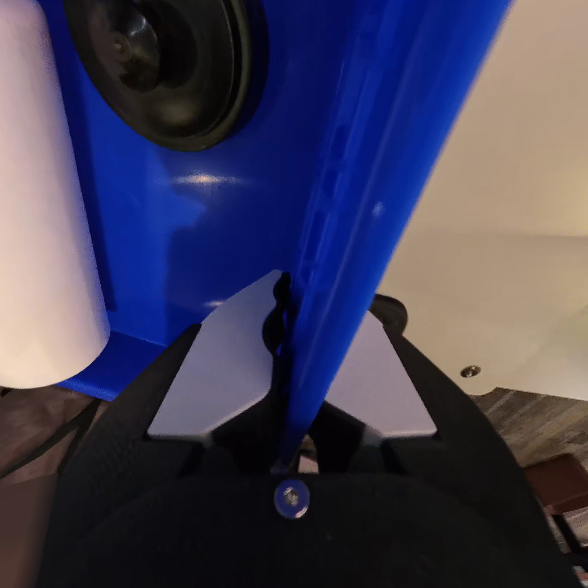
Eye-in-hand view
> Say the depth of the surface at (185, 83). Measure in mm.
100
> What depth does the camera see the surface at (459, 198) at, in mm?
327
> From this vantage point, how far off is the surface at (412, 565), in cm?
4.3
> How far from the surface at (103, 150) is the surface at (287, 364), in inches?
5.6
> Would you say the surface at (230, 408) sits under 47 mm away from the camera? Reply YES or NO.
NO
